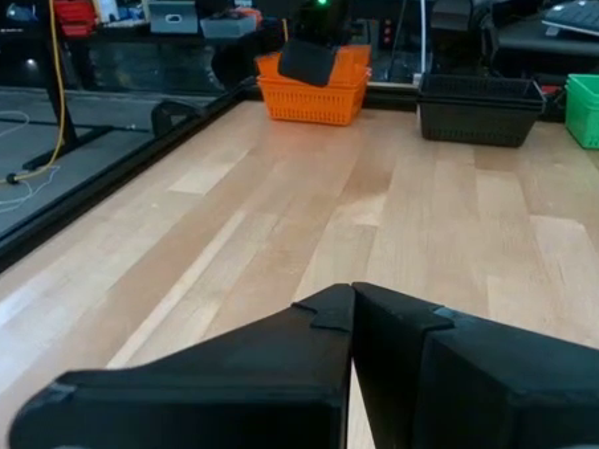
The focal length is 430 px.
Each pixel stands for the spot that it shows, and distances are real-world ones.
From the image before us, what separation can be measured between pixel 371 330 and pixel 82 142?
3150 millimetres

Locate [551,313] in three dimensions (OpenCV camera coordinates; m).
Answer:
(0.184, 0.065, 0.304)

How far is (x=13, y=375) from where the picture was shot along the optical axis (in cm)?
27.3

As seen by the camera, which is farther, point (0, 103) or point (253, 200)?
point (0, 103)

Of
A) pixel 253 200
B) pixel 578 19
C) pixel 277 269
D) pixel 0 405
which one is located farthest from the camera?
pixel 578 19

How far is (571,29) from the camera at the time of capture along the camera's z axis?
94.7 centimetres

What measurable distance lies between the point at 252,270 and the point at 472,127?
386 mm

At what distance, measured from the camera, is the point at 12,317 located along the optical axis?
1.043 feet

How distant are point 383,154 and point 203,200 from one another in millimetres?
246

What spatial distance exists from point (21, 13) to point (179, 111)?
7.876 feet

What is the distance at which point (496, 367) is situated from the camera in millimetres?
43

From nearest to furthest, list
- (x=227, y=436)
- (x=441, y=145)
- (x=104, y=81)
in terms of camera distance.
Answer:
(x=227, y=436), (x=441, y=145), (x=104, y=81)

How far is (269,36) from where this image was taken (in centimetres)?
247.9

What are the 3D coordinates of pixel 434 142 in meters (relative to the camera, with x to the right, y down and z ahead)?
(0.189, -0.116, 0.599)

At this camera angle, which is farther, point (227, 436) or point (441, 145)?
point (441, 145)

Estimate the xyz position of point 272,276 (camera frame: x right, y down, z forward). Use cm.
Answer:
(-2.2, 4.2, 35.1)

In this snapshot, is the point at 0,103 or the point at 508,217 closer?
the point at 508,217

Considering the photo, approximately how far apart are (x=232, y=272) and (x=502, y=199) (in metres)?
0.298

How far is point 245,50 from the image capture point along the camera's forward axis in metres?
2.379

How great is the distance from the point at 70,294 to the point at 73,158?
266.4cm

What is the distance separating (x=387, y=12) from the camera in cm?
117.5

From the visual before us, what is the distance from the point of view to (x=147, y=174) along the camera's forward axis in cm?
53.1

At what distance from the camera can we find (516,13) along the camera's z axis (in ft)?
3.717
